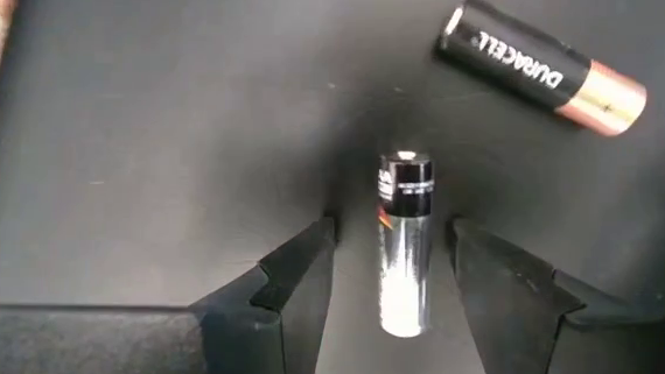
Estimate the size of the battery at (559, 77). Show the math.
Physical span ≈ 5.0 cm
Edges: (449, 18), (636, 118)
Span in pixels = √((636 - 449)² + (118 - 18)²) = 212 px
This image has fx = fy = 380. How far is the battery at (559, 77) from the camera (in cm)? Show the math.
Depth = focal length · physical span / span in pixels = 380 · 5.0 / 212 = 9.0 cm
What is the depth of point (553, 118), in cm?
10.0
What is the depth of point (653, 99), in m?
0.099
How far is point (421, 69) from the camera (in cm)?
9.7
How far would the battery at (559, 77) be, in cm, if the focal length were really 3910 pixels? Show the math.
Depth = focal length · physical span / span in pixels = 3910 · 5.0 / 212 = 92.2 cm
